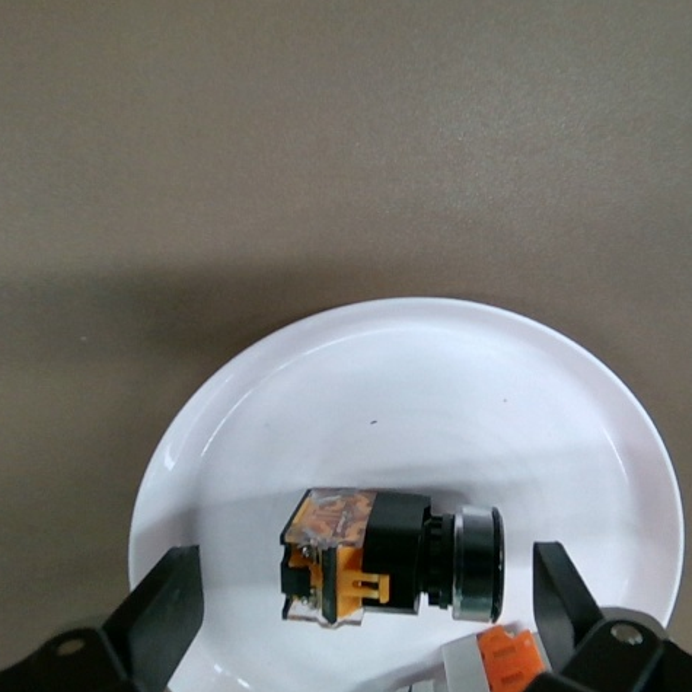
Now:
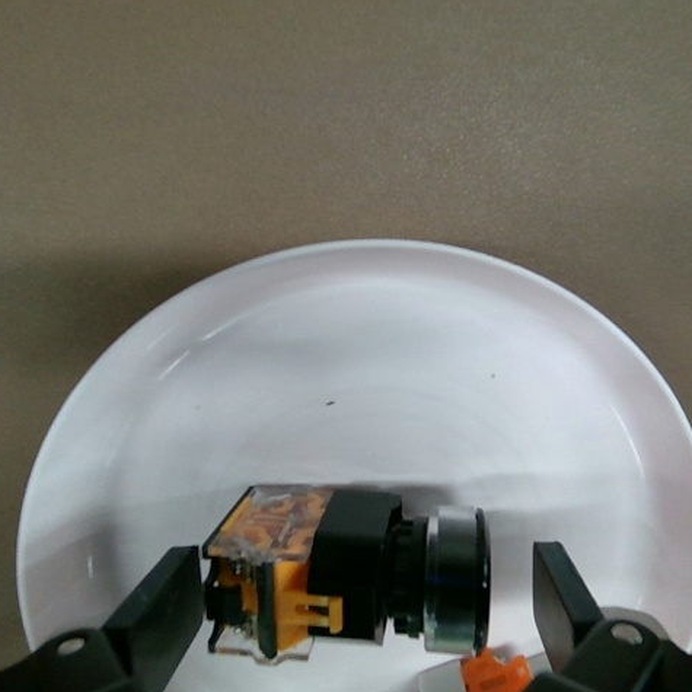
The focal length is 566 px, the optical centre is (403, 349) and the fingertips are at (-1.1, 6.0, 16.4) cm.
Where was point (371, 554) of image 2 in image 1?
[411, 542]
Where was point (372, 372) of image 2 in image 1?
[407, 397]
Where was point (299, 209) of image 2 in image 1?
[351, 266]
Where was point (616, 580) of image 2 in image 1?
[606, 565]
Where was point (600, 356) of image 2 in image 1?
[592, 386]
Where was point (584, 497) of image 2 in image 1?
[580, 498]
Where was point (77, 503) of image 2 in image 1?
[172, 502]
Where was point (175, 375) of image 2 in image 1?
[249, 400]
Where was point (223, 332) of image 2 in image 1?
[288, 367]
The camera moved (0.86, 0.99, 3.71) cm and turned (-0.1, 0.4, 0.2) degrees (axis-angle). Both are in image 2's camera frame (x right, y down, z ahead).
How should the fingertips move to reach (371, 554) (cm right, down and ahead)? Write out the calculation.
In image 1: (411, 542)
Lens distortion: small
Without the rotation = (411, 542) rotated by (0.1, -0.4, -0.2) degrees = (408, 541)
Disparity in x = 408 - 371 = 37 px
Pixels from centre = 408 - 403 = 5 px
Depth = (focal length × move right - pixels from centre × move ahead) / disparity = (566 × 0.86 - 5 × 3.71) / 37 = (486.76 - 18.55) / 37 = 468.21 / 37 = 12.7 cm
Right of the camera = (x - centre x) × depth / focal length = (371 - 403) × 12.7 / 566 = -0.7 cm
Down from the camera = (y - centre y) × depth / focal length = (554 - 349) × 12.7 / 566 = 4.6 cm
Offset = (right, down, depth) - fingertips = (-0.7, 4.6, 12.7) - (-1.1, 6.0, 16.4) = (0.4, -1.4, -3.7) cm
Between the fingers? maybe
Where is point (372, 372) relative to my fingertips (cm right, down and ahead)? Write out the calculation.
In image 1: (407, 397)
Lens distortion: small
Without the rotation = (407, 397) rotated by (0.1, -0.4, -0.2) degrees = (403, 396)
Disparity in x = 403 - 372 = 31 px
Pixels from centre = 403 - 403 = 0 px
Depth = (focal length × move right - pixels from centre × move ahead) / disparity = (566 × 0.86 - 0 × 3.71) / 31 = (486.76 - 0) / 31 = 486.76 / 31 = 15.7 cm
Right of the camera = (x - centre x) × depth / focal length = (372 - 403) × 15.7 / 566 = -0.9 cm
Down from the camera = (y - centre y) × depth / focal length = (372 - 349) × 15.7 / 566 = 0.6 cm
Offset = (right, down, depth) - fingertips = (-0.9, 0.6, 15.7) - (-1.1, 6.0, 16.4) = (0.2, -5.4, -0.7) cm
Between the fingers? no
